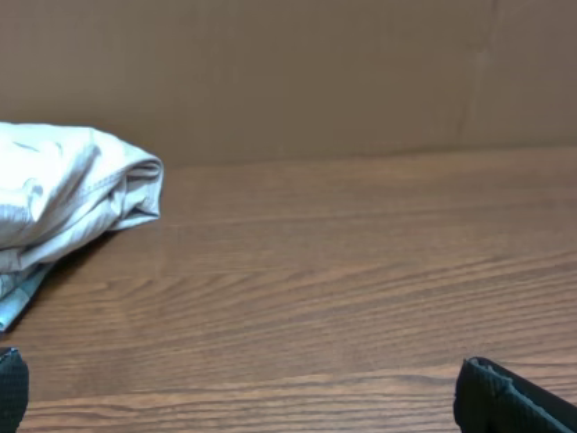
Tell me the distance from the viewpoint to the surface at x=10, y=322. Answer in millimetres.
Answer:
I'd say 317 millimeters.
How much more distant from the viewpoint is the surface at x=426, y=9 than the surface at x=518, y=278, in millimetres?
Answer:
Depth difference is 145 millimeters.
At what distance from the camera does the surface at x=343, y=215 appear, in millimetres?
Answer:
It's roughly 501 millimeters from the lens.
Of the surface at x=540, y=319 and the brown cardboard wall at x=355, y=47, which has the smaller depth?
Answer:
The surface at x=540, y=319.
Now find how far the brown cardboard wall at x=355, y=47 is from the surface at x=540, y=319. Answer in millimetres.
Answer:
Somewhere around 369 millimeters.
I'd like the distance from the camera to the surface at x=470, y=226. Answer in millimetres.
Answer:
Looks like 489 millimeters.
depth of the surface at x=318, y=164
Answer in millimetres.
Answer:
622 millimeters or so.
